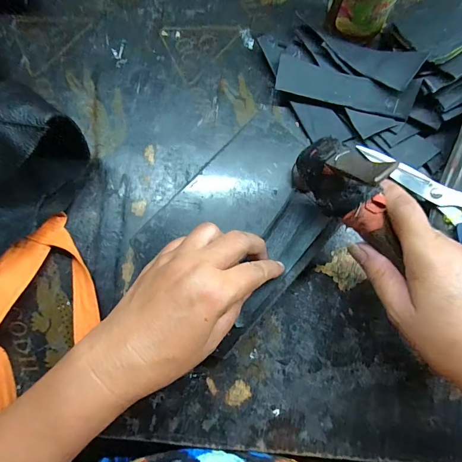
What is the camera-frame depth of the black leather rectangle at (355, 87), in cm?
34.1
